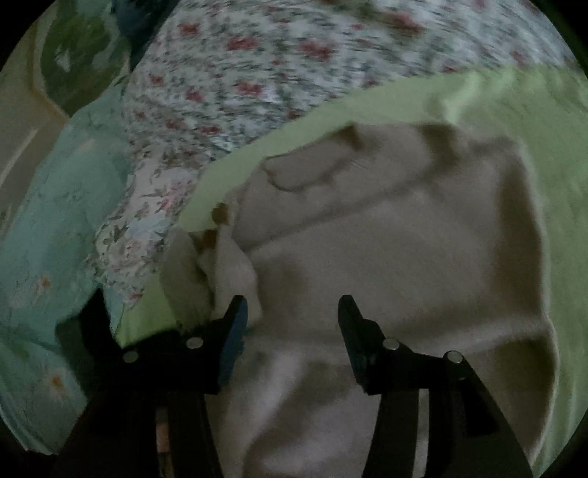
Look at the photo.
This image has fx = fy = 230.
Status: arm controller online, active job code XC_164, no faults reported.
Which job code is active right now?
XC_164

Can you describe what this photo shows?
A wrist camera looks past dark gripper fingers at a grey-brown cloth item spread on a light green surface, with floral fabric behind it.

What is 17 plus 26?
43

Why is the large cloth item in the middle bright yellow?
It isn't bright yellow; it's a dull grey-brown.

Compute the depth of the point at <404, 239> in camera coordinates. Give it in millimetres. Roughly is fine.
175 millimetres or so.

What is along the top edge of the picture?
Fabric with a floral pattern

